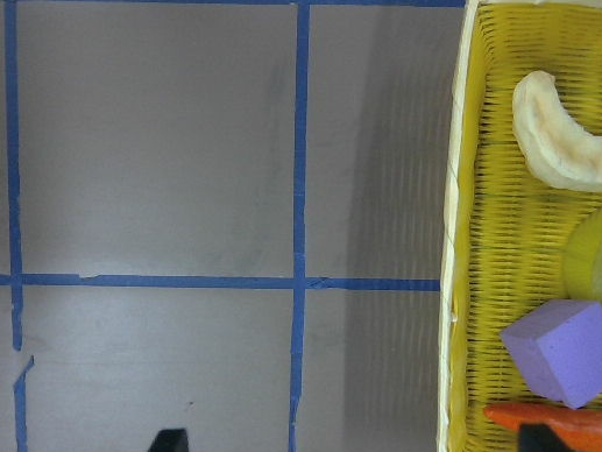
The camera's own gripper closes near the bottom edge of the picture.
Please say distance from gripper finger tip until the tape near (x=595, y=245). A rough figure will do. 33 cm
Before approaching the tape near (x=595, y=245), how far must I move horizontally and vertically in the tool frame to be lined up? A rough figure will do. 20 cm to the right, then 3 cm up
